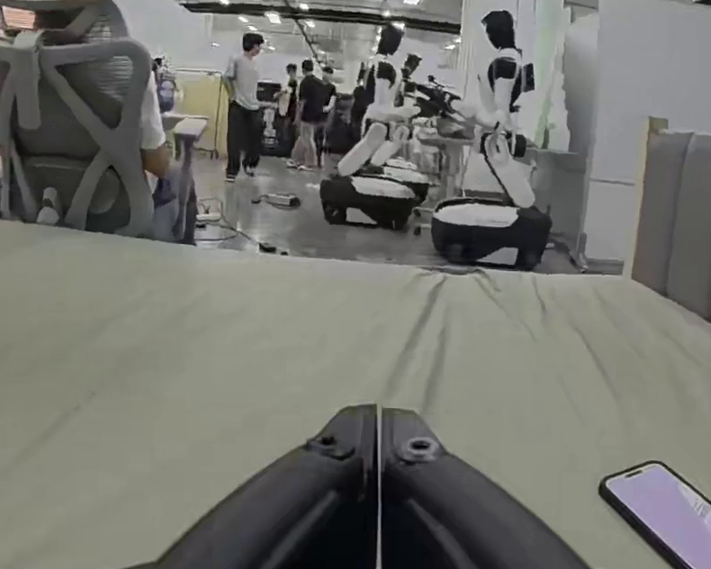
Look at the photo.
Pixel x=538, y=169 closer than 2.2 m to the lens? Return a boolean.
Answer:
false
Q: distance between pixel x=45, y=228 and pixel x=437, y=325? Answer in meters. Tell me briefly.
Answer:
It's about 0.92 m.
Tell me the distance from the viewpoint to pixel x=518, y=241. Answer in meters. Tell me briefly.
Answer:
2.83 m, roughly.
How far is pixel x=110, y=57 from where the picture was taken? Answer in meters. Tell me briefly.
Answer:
About 0.94 m.
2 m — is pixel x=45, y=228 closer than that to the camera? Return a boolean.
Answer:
true
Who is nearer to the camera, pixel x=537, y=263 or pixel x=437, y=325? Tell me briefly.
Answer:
Closer: pixel x=437, y=325
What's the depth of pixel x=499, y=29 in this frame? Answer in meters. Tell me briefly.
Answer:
Pixel x=499, y=29 sits about 2.69 m away.
